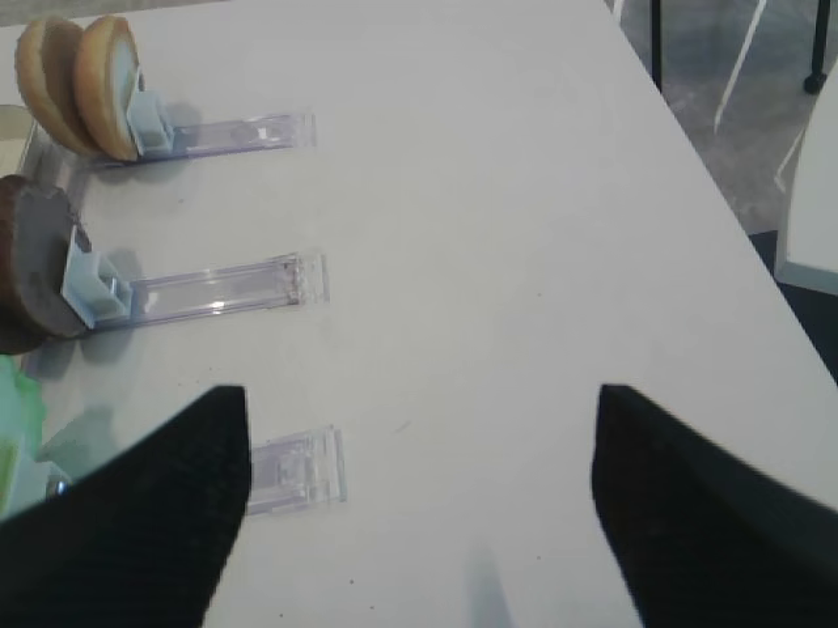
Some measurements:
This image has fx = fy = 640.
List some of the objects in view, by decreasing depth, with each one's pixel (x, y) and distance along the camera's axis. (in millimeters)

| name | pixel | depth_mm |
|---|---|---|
| clear plastic rail | [292, 130] | 491 |
| clear plastic rail | [296, 279] | 403 |
| brown round patty | [37, 223] | 336 |
| clear plastic rail | [305, 470] | 326 |

